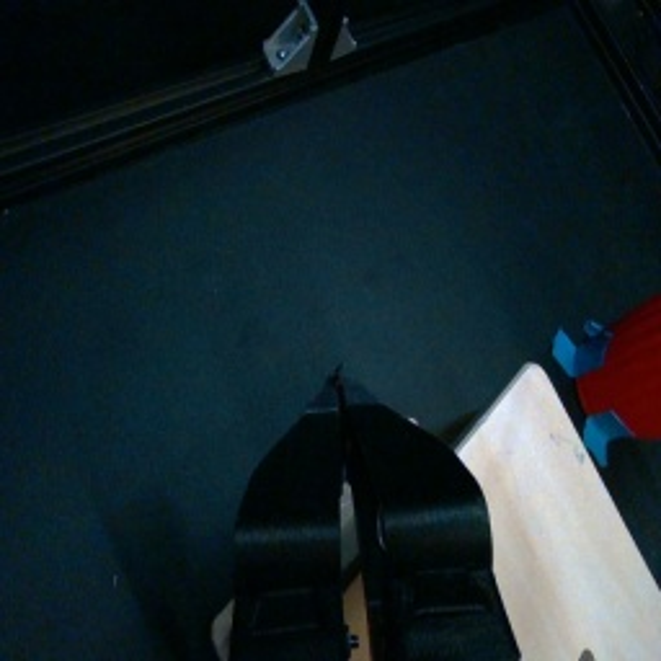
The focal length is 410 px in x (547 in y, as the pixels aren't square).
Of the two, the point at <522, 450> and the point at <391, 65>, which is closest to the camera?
the point at <522, 450>
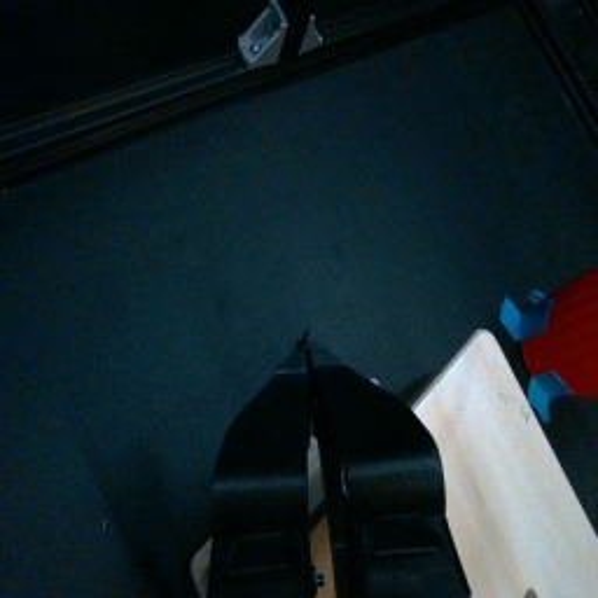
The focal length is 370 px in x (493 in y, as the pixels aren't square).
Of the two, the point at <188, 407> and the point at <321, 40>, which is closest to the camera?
the point at <188, 407>
